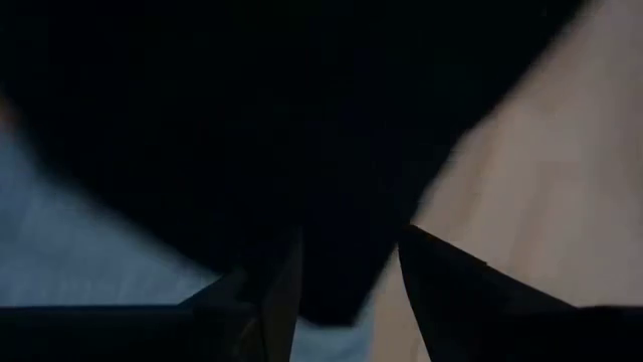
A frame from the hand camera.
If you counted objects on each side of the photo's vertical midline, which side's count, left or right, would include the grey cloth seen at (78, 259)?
Left.
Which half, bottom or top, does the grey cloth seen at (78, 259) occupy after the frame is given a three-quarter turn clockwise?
Bottom.
